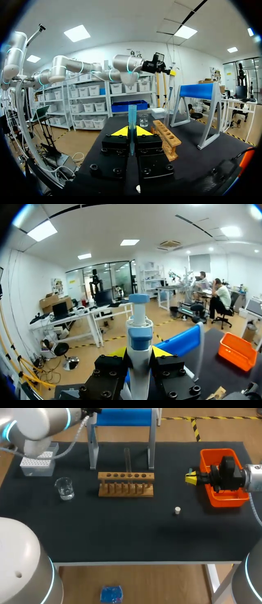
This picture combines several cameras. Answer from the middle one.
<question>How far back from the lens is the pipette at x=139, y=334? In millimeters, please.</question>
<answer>82</answer>
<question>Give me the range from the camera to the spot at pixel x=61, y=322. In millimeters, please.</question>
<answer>1355</answer>
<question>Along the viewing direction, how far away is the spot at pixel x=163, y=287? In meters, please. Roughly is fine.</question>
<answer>3.21</answer>
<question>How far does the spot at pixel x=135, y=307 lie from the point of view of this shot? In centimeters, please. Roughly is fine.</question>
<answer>9</answer>
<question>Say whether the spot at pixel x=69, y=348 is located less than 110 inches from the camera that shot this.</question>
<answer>yep</answer>
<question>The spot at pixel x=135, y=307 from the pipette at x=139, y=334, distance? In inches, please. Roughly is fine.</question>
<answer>1</answer>
